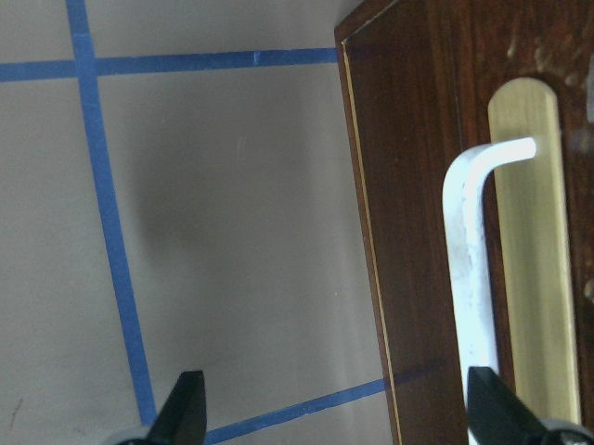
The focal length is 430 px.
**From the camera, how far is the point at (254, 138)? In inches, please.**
11.0 inches

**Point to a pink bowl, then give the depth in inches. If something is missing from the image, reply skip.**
skip

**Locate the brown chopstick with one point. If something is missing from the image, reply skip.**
skip

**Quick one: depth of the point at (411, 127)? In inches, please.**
9.0 inches

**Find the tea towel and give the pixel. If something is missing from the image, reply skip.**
skip

